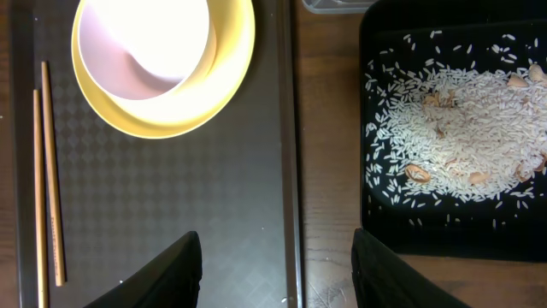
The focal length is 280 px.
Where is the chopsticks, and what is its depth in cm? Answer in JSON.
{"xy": [52, 172], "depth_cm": 29.5}
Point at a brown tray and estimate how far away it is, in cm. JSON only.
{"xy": [214, 215], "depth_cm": 26.3}
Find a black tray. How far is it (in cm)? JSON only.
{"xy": [444, 231], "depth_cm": 22.5}
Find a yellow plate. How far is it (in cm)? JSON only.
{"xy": [229, 93], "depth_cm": 25.3}
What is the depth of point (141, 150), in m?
0.277
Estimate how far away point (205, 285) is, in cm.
26.5
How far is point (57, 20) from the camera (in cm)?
29.4
